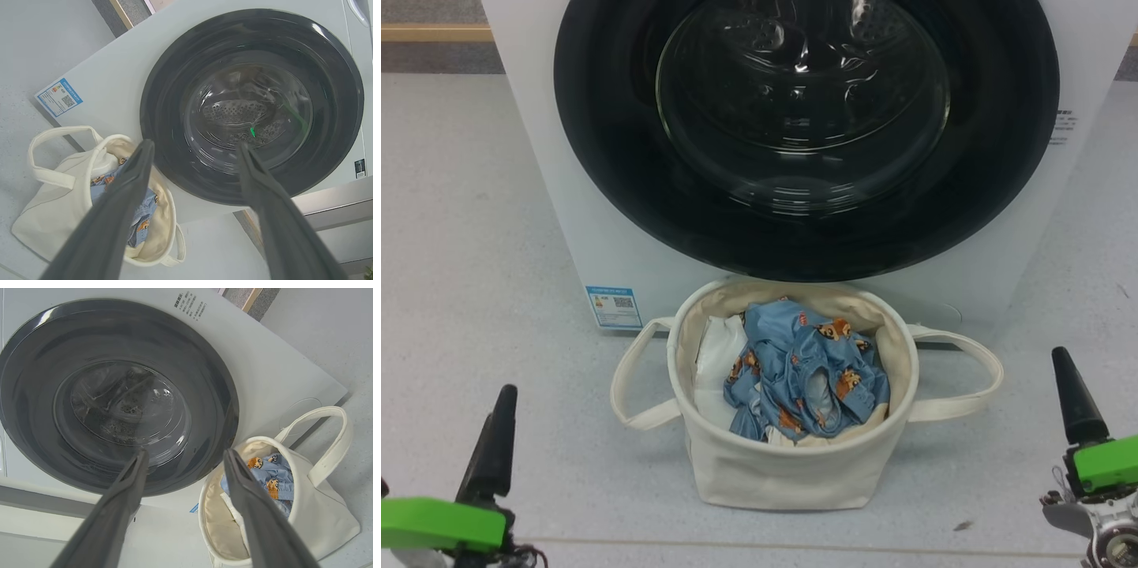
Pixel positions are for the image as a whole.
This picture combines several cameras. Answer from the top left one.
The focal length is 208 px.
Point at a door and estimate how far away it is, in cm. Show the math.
Pixel: (336, 103)
Edges: (140, 125), (361, 85)
Apparent size = √((361 − 140)² + (125 − 85)²) = 225 px
True size ≈ 48.6 cm
Distance from the camera = focal length × true size / apparent size = 208 × 48.6 / 225 = 44.9 cm
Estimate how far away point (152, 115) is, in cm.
48.7
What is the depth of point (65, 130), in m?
0.439
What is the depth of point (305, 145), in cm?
53.9
